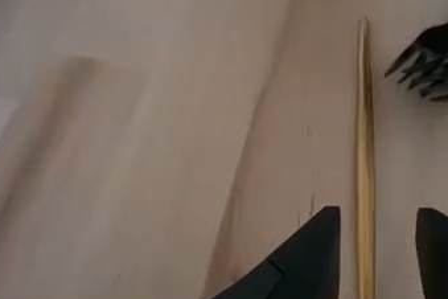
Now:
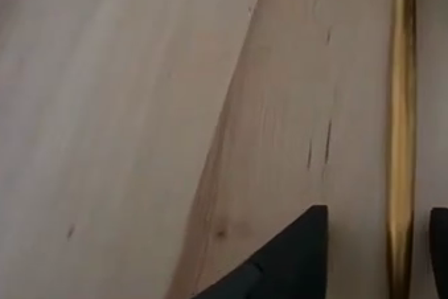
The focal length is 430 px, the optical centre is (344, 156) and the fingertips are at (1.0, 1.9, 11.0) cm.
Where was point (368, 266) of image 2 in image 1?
out of view
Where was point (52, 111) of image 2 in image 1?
[101, 187]
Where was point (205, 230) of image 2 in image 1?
[221, 276]
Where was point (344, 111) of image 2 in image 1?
[322, 187]
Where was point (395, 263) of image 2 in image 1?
out of view
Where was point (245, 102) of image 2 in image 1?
[249, 179]
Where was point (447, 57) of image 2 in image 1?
[394, 151]
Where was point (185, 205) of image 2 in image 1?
[206, 258]
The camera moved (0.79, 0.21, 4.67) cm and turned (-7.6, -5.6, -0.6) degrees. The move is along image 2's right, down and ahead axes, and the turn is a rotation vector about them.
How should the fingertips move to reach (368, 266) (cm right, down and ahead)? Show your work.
Same point in image 1: out of view, so can't triangulate
Depth by eye ≈ 11.0 cm
Right of the camera = (x - centre x) · depth / focal length = (368 - 344) · 11.0 / 430 = 0.6 cm
Down from the camera = (y - centre y) · depth / focal length = (266 - 156) · 11.0 / 430 = 2.8 cm
Offset = (right, down, depth) - fingertips = (0.6, 2.8, 11.0) - (1.0, 1.9, 11.0) = (-0.4, 0.9, 0.0) cm
Between the fingers? yes
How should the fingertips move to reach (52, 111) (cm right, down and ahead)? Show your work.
Same point in image 1: (101, 187)
Lens distortion: small
Corrected for the turn = (101, 187) rotated by (7.6, 5.6, 0.6) degrees = (154, 128)
Shift in x = 154 - 52 = 102 px
Pixels from centre = 154 - 344 = -190 px
Depth = (focal length · move right - pixels from centre · move ahead) / shift = (430 · 0.79 - (-190) · 4.67) / 102 = (339.7 - (-887.3)) / 102 = 1227 / 102 = 12.0 cm
Right of the camera = (x - centre x) · depth / focal length = (52 - 344) · 12.0 / 430 = -8.1 cm
Down from the camera = (y - centre y) · depth / focal length = (111 - 156) · 12.0 / 430 = -1.3 cm
Offset = (right, down, depth) - fingertips = (-8.1, -1.3, 12.0) - (1.0, 1.9, 11.0) = (-9.1, -3.2, 1.0) cm
Between the fingers? no
